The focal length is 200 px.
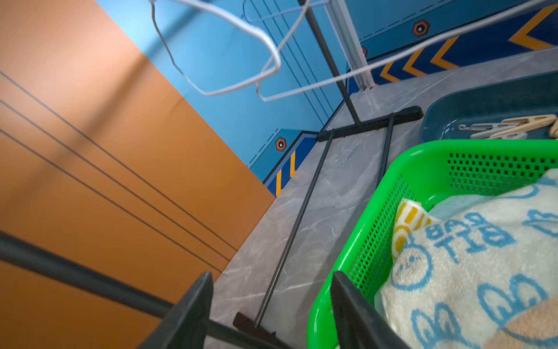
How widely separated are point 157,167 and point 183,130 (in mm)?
107

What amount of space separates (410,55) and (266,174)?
0.621 meters

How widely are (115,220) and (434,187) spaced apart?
66.3 centimetres

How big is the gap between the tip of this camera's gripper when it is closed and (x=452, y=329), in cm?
17.1

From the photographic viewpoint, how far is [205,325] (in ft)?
0.234

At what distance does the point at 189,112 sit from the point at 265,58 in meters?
0.281

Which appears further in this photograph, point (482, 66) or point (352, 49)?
point (352, 49)

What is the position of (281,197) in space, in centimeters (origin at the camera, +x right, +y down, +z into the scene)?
(2.7, 8.2, 65.9)

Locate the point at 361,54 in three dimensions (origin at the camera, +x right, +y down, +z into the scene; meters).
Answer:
(0.343, -0.428, 0.763)

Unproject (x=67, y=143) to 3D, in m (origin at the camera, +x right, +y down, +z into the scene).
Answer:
(-0.408, -0.052, 0.387)

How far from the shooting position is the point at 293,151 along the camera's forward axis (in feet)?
2.283

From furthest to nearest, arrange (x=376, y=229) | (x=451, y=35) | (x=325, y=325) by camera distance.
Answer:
(x=451, y=35) > (x=376, y=229) > (x=325, y=325)

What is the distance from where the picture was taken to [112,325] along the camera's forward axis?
1.526 ft

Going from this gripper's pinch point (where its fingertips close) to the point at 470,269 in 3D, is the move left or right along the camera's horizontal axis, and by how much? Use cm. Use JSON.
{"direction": "right", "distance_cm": 16.5}

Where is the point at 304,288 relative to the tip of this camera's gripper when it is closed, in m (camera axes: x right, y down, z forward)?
(0.065, 0.180, 0.314)

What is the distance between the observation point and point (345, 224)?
448 millimetres

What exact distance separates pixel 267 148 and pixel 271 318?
425 millimetres

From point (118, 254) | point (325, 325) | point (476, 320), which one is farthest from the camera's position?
point (118, 254)

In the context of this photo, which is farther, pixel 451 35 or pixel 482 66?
pixel 451 35

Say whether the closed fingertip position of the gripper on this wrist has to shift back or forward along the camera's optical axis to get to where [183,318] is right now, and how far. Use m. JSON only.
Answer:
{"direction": "back", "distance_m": 0.033}

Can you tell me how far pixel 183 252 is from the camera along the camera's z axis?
20.96 inches

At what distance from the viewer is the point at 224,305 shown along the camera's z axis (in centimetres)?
51.1

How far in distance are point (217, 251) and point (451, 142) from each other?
0.589 meters

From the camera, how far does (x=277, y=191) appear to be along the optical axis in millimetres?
677

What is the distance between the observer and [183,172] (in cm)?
50.8

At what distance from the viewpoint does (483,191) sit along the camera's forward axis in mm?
310

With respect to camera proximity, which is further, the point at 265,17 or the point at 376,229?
the point at 265,17
